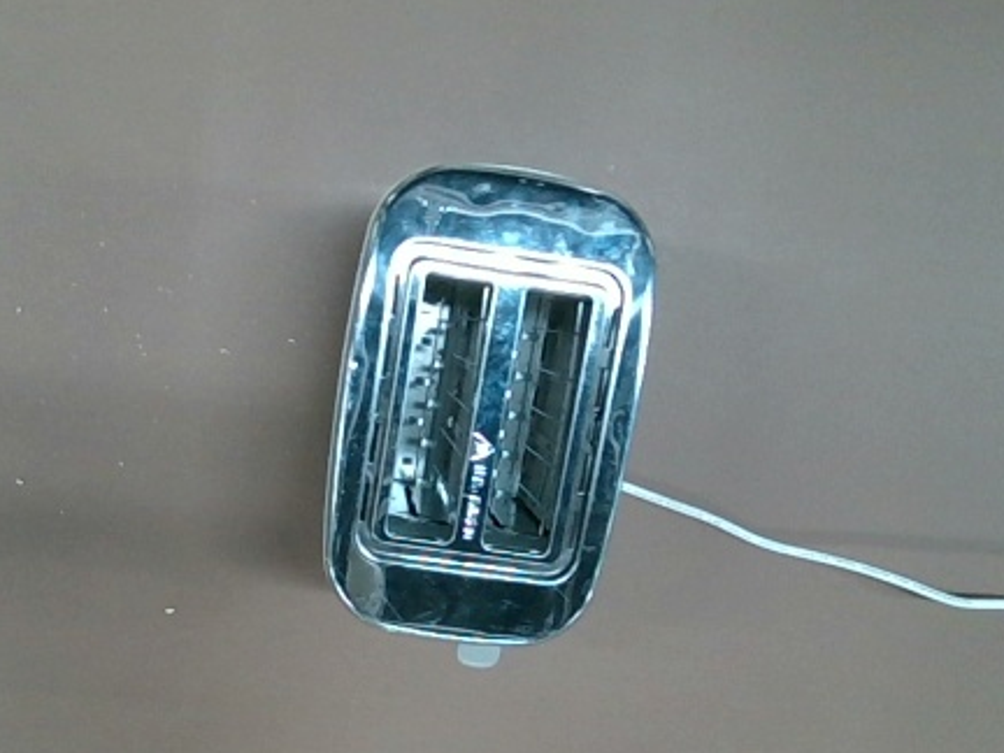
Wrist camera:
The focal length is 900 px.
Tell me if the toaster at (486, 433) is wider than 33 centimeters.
No
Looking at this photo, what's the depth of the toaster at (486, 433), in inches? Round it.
19 inches
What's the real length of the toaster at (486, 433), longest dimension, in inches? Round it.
10 inches
